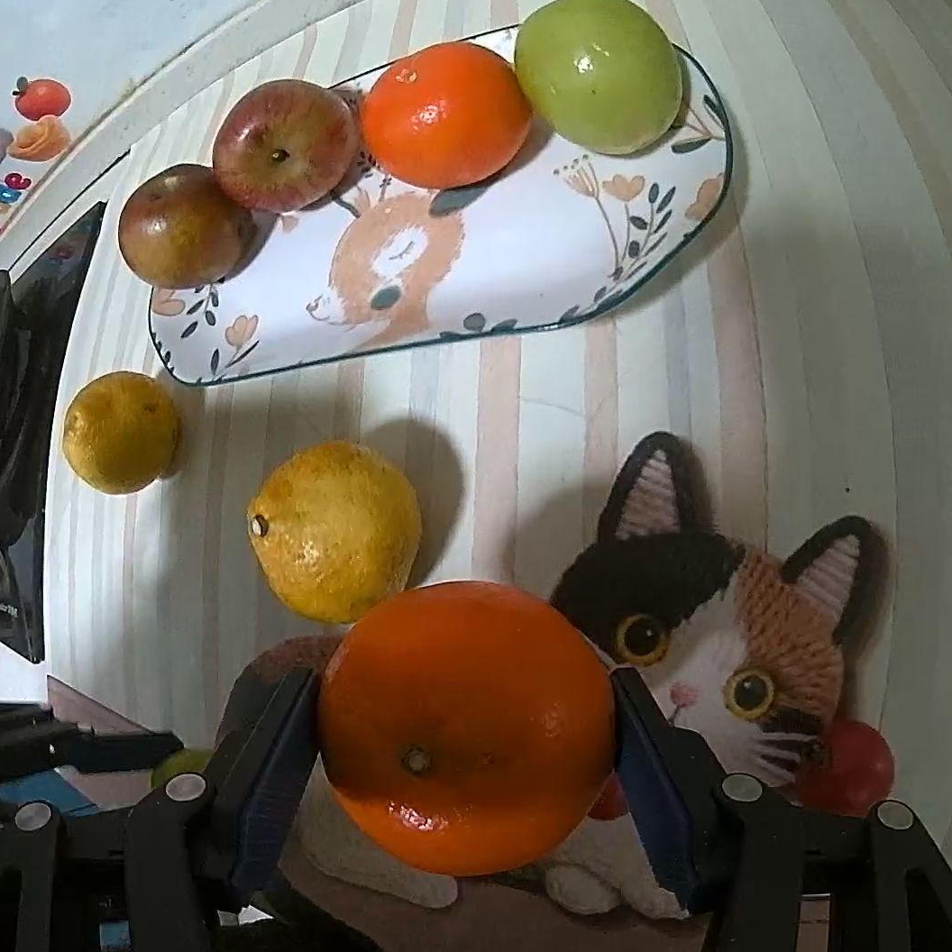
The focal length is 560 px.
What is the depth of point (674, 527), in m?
0.164
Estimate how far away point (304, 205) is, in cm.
21.2
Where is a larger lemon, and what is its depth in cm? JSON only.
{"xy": [335, 531], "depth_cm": 15.8}
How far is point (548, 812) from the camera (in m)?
0.089
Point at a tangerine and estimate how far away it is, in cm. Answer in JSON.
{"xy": [445, 114], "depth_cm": 14.9}
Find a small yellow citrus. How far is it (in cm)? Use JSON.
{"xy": [121, 432], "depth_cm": 22.3}
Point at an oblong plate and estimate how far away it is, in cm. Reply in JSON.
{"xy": [556, 283], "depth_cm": 17.1}
